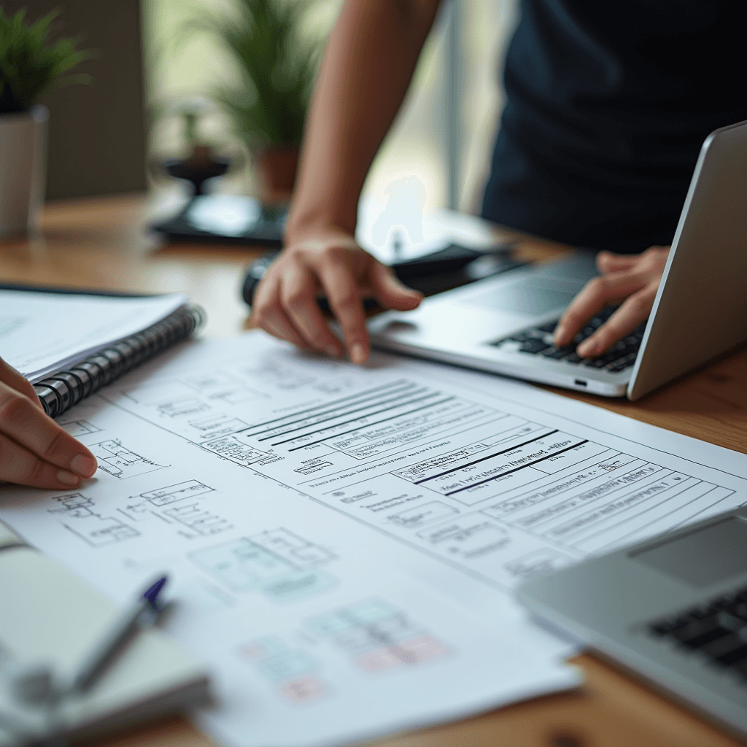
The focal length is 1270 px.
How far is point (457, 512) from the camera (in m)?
0.799
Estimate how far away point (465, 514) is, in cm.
79.7
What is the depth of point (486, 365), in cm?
100.9
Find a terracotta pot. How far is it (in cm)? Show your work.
Position in the image: (278, 168)
Edges: (274, 147), (282, 193)
Size in pixels = sqrt((282 - 274)^2 + (193 - 147)^2) = 47 px
Physical size ≈ 7.0 cm
Distance from the camera = focal length * physical size / size in pixels = 1270 * 7.0 / 47 = 189.1 cm
